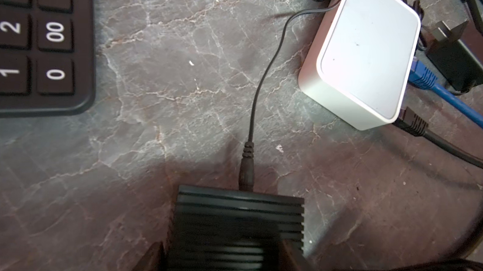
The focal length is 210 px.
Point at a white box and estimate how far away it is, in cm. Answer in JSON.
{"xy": [358, 60], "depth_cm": 14.4}
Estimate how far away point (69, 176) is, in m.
0.105
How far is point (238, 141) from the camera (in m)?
0.133
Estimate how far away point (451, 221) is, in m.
0.170
